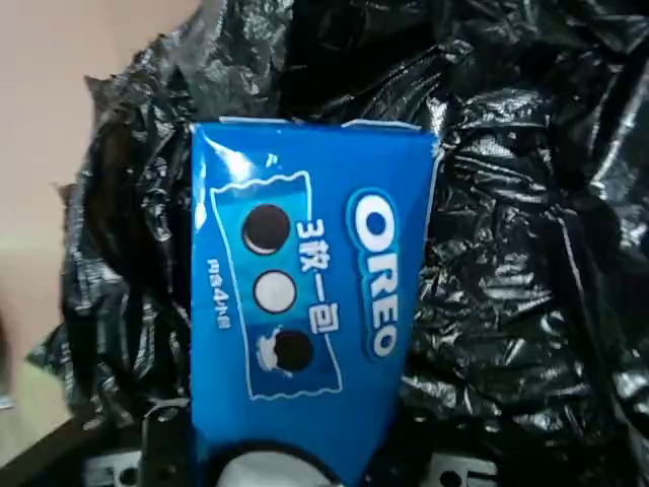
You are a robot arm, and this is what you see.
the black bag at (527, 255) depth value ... 17.3 cm
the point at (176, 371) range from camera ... 26.8 cm
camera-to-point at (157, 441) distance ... 9.3 cm
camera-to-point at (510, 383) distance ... 18.7 cm
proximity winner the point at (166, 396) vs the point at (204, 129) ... the point at (204, 129)
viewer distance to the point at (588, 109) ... 13.6 cm
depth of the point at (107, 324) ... 23.4 cm
